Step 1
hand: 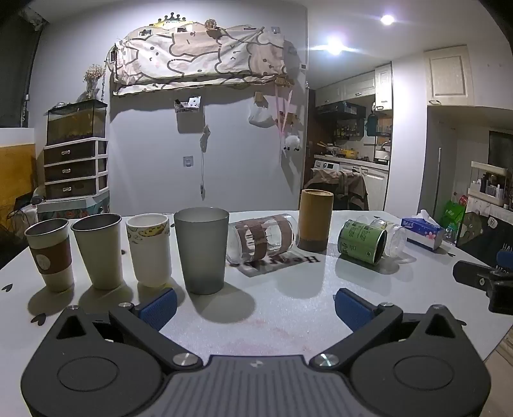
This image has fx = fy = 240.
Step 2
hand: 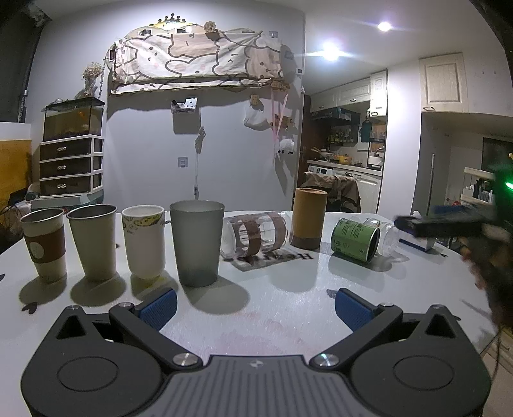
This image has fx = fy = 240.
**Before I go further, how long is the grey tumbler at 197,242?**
12.8 cm

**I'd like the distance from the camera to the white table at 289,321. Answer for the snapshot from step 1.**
28.8 cm

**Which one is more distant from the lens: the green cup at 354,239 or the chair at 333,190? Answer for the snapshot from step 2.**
the chair

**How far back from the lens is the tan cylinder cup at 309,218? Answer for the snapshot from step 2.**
48.3 cm

